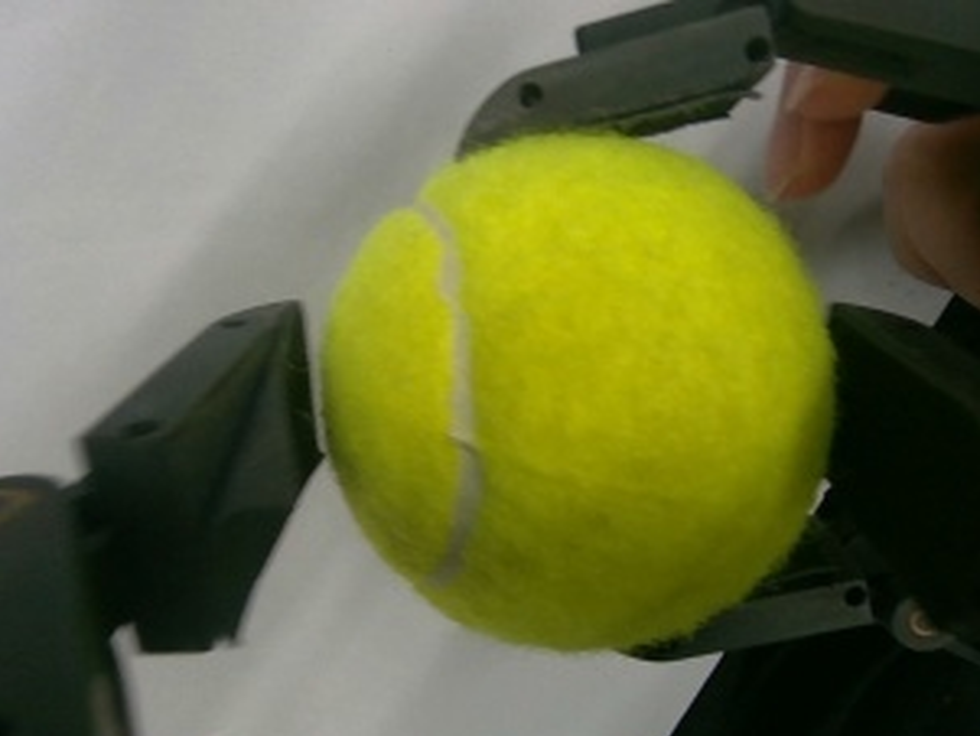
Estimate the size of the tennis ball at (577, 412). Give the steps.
Actual size: about 6.6 cm
Opposite edges: (577, 138), (577, 649)
Size in the image = 649 - 138 = 511 px
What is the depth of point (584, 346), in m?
0.080
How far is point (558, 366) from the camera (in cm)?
8.0
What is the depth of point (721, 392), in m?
0.081
